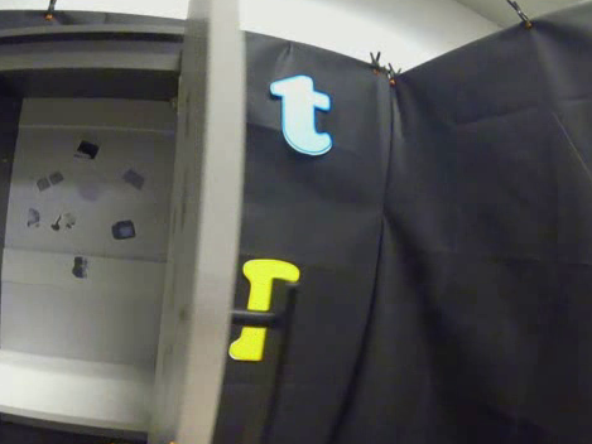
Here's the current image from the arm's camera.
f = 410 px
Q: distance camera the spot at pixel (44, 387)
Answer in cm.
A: The spot at pixel (44, 387) lies at roughly 47.2 cm from the camera.
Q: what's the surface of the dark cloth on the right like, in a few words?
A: creased, with vertical folds
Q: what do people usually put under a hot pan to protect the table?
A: a trivet or heatproof mat
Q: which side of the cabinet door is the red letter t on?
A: The t is light blue, not red, and it's to the right of the door.
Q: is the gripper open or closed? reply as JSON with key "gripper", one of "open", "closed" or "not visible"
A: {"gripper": "not visible"}
